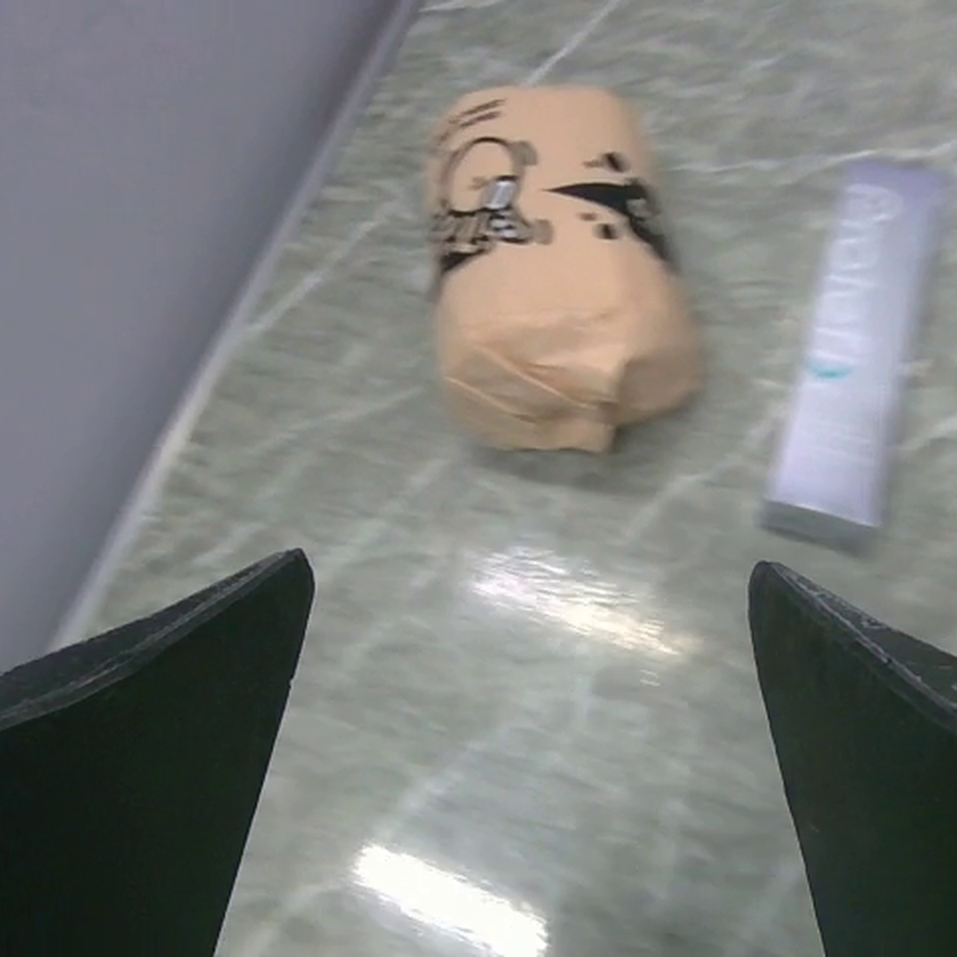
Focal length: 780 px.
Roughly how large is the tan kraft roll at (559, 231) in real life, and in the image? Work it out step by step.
Physical size ≈ 14.2 cm
Edge pixels: (548, 88), (577, 446)
Apparent size = √((577 − 548)² + (446 − 88)²) = 359 px
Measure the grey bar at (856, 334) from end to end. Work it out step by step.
Physical size ≈ 17.5 cm
Edge pixels: (817, 539), (890, 161)
Apparent size = √((890 − 817)² + (539 − 161)²) = 385 px
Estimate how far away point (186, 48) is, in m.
0.36
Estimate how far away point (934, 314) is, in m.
0.37
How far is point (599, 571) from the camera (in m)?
0.35
